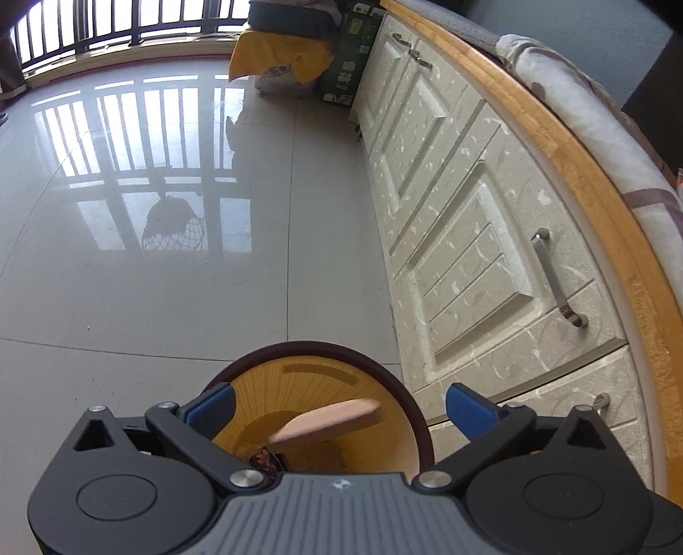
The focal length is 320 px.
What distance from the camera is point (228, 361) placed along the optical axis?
1.793 ft

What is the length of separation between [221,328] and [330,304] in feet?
0.732

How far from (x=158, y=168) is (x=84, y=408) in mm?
651

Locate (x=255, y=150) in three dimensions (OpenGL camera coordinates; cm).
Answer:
(-25.1, 47.3, -83.2)

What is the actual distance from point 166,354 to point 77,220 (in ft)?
1.566

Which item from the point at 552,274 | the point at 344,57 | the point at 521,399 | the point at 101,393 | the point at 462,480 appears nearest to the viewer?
the point at 462,480

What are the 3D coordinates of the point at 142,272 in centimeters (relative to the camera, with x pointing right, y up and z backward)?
(-42.1, 8.3, -57.9)

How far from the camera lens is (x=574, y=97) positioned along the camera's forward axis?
16.8cm

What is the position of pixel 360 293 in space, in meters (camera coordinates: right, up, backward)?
(0.041, 0.038, -0.681)

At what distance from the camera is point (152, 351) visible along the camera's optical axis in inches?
20.23

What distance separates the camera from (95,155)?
2.273ft

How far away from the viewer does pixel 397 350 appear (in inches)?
25.04

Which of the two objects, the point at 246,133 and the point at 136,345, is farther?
the point at 246,133

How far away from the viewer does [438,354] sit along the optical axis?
0.458m

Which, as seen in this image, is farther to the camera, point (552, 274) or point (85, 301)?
point (85, 301)

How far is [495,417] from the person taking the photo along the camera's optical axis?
9.7 centimetres

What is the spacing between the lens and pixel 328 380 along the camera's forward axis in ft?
1.233

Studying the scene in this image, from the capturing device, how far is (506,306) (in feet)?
1.054

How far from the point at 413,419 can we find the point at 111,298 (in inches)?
23.85

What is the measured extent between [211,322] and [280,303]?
0.141 metres

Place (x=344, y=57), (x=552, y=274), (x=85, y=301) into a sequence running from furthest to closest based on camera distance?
(x=344, y=57)
(x=85, y=301)
(x=552, y=274)

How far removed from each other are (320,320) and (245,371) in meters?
0.336

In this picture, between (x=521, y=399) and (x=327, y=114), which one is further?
(x=327, y=114)
